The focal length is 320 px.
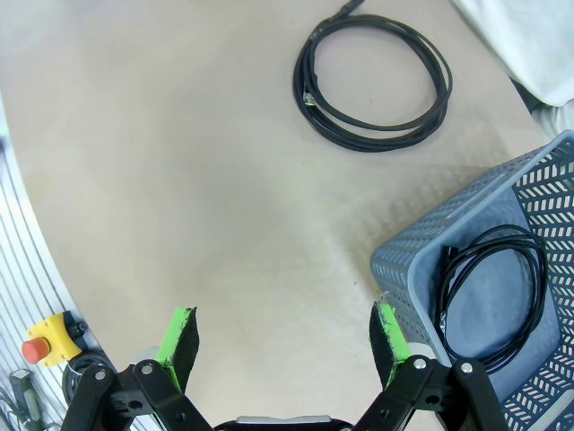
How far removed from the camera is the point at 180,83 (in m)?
0.31

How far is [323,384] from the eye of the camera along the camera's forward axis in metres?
0.31

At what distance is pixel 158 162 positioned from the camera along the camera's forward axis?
1.015 ft

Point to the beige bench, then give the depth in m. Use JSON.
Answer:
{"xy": [171, 180], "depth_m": 0.310}

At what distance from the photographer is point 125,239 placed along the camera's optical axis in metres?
0.31

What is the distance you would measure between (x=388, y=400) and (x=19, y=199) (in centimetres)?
63.7

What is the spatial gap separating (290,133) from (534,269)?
32.8cm

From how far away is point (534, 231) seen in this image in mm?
308

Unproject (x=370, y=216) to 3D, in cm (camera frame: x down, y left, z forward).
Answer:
(-0.5, -8.3, 31.4)

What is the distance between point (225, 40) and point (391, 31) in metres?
0.19

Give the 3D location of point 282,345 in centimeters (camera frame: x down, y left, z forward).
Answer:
(12.4, 0.5, 31.0)

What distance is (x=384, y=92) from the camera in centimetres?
31.7

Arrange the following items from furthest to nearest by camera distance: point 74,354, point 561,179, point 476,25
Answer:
point 74,354 → point 476,25 → point 561,179

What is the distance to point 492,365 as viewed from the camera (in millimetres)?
298

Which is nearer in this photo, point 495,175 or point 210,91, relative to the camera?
point 495,175

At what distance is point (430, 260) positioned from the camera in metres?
0.31

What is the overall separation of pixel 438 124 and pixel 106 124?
0.36m

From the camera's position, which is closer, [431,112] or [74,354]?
[431,112]
